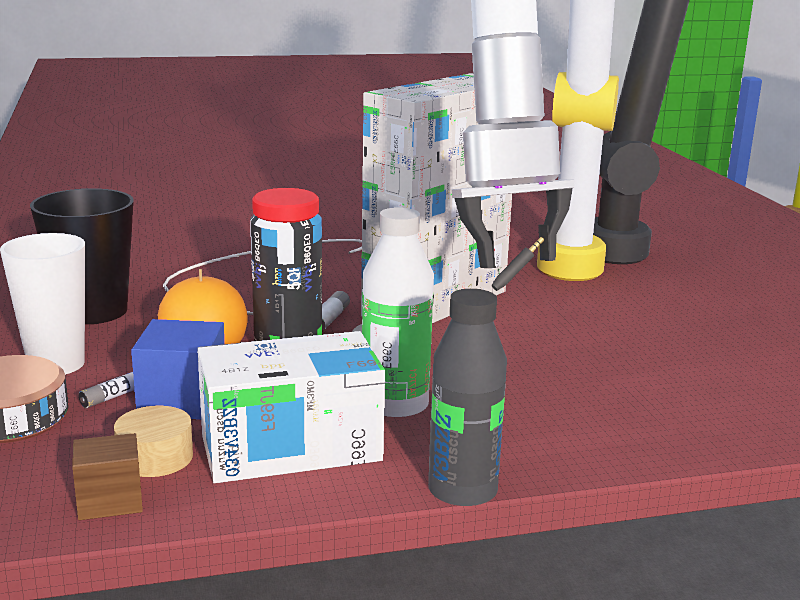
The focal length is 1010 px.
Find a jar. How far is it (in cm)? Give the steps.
Position in the image: (286, 264)
Edges: (252, 264), (321, 264)
Size in pixels = 321 − 252 = 69 px
Physical size ≈ 5.8 cm
Distance = focal length × physical size ÷ size in pixels = 1010 × 5.8 ÷ 69 = 84.9 cm
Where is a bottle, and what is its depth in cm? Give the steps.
Position in the image: (400, 311)
Edges: (393, 416), (400, 208)
Size in pixels = √((400 − 393)² + (416 − 208)²) = 208 px
Physical size ≈ 16.3 cm
Distance = focal length × physical size ÷ size in pixels = 1010 × 16.3 ÷ 208 = 79.1 cm
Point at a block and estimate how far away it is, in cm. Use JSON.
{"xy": [172, 363], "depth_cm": 76.3}
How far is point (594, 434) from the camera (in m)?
0.78
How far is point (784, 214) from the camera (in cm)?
132.5
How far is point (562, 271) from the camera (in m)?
1.07
